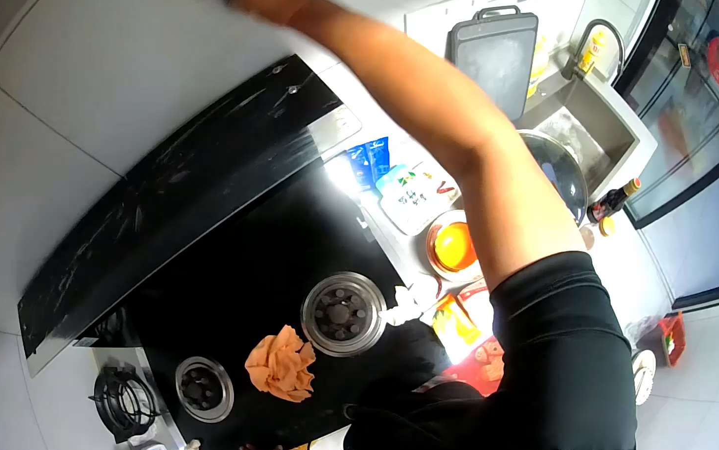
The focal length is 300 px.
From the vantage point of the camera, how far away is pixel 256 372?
66.9 centimetres

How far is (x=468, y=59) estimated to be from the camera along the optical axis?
2.089 ft

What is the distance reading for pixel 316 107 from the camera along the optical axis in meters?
0.38

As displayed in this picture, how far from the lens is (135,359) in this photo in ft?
2.59

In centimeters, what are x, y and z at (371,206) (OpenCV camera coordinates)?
(3.2, -4.9, 81.6)

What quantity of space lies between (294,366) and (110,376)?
27.57 inches

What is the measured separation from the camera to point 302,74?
403 millimetres

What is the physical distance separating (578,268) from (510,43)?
2.346ft

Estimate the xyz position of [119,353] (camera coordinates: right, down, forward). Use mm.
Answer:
(-896, 501, 798)

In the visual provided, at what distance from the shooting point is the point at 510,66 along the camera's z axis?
692mm

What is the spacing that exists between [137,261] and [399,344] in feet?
2.10

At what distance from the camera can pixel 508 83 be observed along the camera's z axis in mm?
735

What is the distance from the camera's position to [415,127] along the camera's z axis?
28.0 cm

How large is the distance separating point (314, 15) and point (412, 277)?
63.9cm

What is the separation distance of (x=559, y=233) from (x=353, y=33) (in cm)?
26.8

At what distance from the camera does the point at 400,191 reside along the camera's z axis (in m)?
0.82

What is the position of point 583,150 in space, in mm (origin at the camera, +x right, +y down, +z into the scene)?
(970, -307, 1003)
